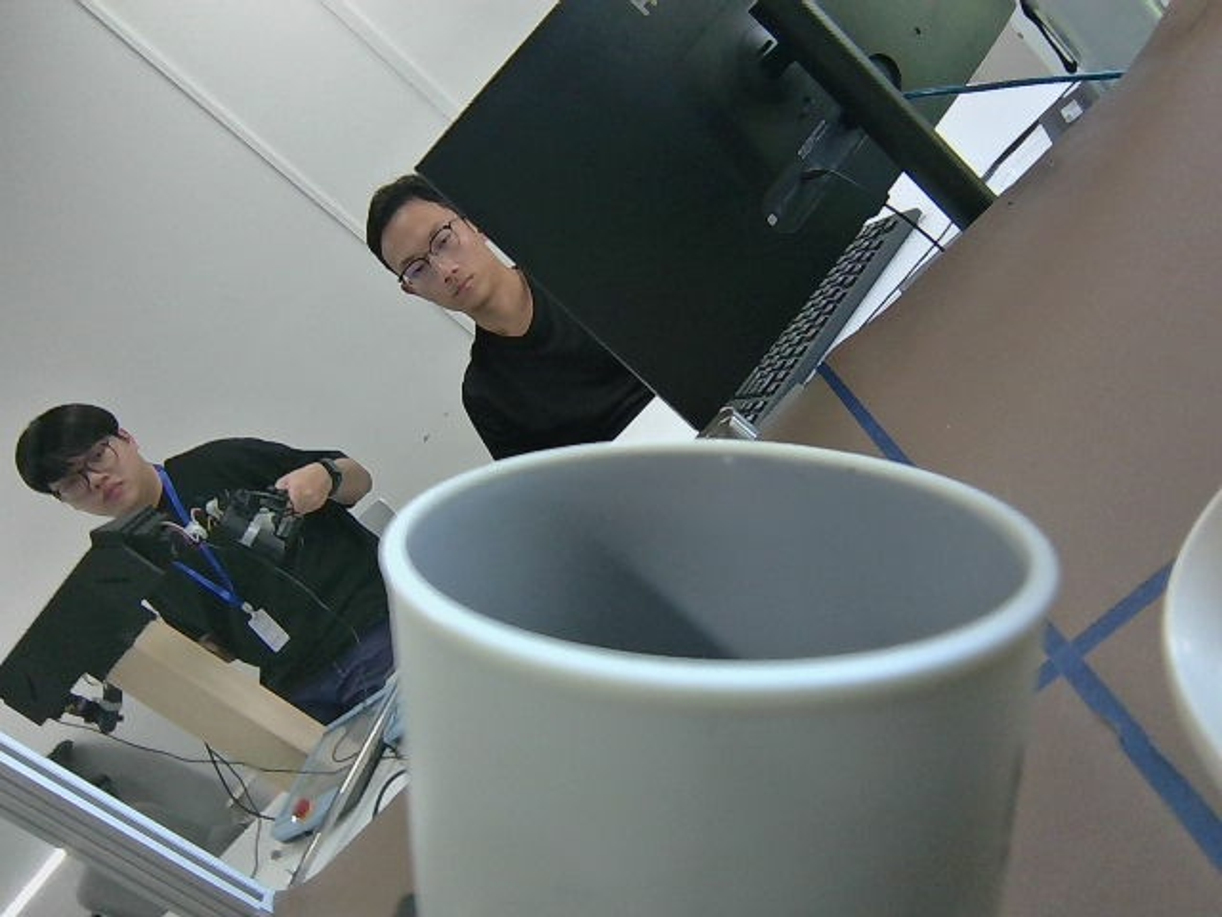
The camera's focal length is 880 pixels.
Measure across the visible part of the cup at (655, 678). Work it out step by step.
True size ~ 8.6 cm
Edge pixels: (401, 678), (1035, 678)
Apparent size = 1035 - 401 = 634 px
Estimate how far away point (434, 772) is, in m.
0.108
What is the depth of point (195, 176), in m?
2.418
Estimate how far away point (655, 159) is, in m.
0.718
